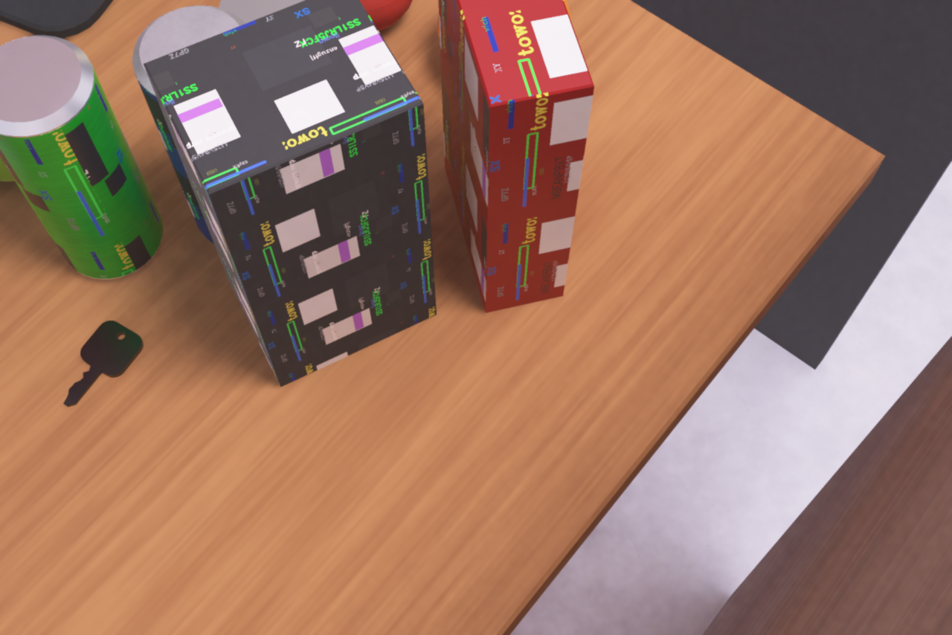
Q: From the camera, how far is the key at pixel (105, 357), in cm? Number only.
A: 58.3
Q: The box at pixel (307, 178) — depth, in cm? Number only.
A: 44.1
Q: From where this photo was taken, how far away is the can at pixel (74, 158), in cm? Number only.
A: 51.1
